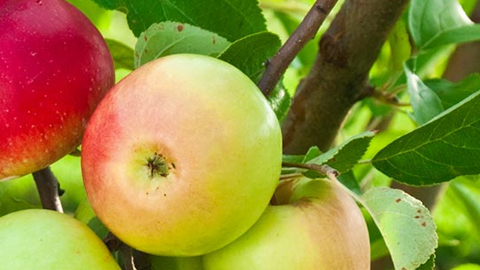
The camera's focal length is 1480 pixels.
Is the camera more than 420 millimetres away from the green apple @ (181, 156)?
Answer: yep
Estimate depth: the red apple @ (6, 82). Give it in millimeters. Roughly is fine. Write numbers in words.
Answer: five hundred sixty-one millimetres
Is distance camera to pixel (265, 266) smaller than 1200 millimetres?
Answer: yep
